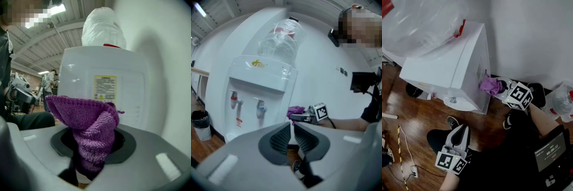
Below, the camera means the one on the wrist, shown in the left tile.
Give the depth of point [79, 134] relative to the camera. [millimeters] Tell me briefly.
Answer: Measured from the camera, point [79, 134] is 62 millimeters away.
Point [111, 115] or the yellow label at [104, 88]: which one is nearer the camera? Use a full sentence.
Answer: Comparing how far point [111, 115] and the yellow label at [104, 88] are from the camera, the nearer is point [111, 115].
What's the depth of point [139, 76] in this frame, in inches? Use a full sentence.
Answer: The estimated depth of point [139, 76] from the camera is 5.9 inches.
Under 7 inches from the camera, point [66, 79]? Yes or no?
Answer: Yes.
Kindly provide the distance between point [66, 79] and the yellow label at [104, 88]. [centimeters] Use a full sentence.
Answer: The segment joining point [66, 79] and the yellow label at [104, 88] has a length of 10.4 centimeters.
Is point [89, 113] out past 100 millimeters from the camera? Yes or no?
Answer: No.
